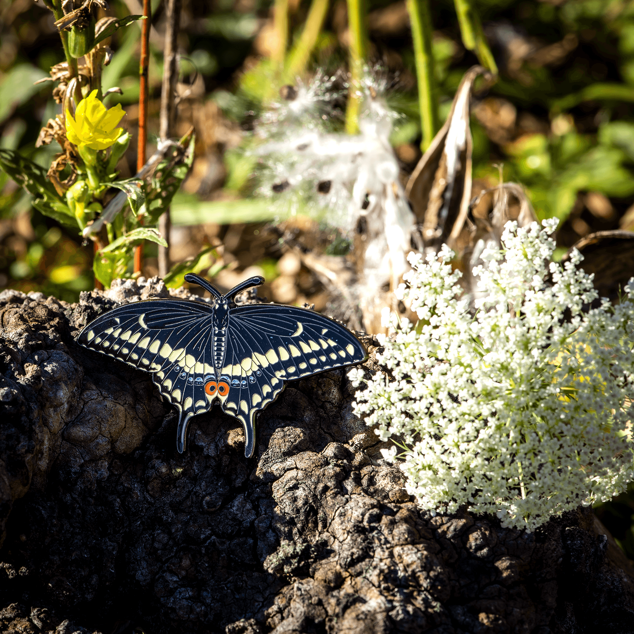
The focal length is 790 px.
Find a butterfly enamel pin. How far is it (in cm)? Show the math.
Location: (222, 349)
Opposite edges: (77, 342), (366, 357)
Size in pixels = sqrt((366 - 77)^2 + (357 - 342)^2) = 289 px
Physical size: about 5.4 cm
Distance = focal length * physical size / size in pixels = 790 * 5.4 / 289 = 14.8 cm
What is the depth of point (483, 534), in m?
0.136
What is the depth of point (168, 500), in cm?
14.2
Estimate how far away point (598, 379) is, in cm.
13.1
